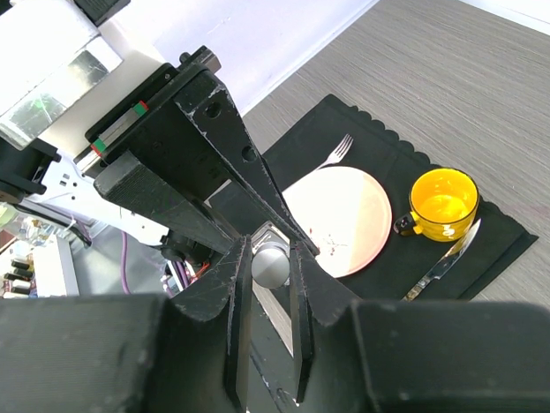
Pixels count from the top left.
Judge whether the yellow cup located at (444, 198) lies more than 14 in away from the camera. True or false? True
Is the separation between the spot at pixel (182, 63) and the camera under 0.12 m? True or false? False
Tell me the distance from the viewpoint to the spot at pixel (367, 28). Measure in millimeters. 786 mm
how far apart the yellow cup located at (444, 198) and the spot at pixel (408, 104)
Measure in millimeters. 221 mm
